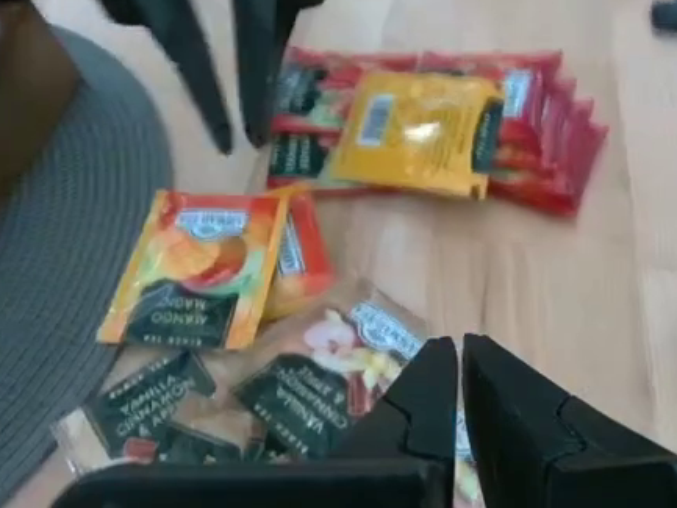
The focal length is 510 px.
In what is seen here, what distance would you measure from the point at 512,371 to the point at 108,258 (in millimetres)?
211

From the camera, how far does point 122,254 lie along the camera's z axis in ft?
0.803

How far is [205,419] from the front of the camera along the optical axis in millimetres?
195

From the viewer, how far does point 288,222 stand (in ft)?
0.777

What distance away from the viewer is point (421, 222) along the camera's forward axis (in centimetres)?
23.6

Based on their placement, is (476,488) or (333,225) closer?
(476,488)

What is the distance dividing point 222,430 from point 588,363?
0.143 meters

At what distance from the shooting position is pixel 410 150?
0.238 m

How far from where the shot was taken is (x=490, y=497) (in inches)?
3.10

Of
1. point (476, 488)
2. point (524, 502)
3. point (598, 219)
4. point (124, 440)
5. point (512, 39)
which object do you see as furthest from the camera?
point (512, 39)

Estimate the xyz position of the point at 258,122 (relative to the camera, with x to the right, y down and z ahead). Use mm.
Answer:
(-24, -41, 162)

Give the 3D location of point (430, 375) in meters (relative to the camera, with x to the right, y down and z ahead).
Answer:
(0.015, 0.020, 0.081)

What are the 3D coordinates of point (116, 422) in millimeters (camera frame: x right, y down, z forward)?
(-81, 63, 198)

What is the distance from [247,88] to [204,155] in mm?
121

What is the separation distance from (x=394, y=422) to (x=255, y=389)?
5.43 inches

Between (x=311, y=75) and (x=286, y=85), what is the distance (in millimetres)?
15

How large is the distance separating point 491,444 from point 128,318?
0.184 metres

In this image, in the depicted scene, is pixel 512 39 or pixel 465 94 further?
pixel 512 39

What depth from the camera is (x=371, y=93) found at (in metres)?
0.259

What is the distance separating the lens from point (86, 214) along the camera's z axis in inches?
10.23

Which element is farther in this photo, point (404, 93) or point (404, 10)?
point (404, 10)

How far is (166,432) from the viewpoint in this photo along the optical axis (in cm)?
19.3

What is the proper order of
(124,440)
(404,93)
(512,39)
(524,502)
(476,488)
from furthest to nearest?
1. (512,39)
2. (404,93)
3. (124,440)
4. (476,488)
5. (524,502)
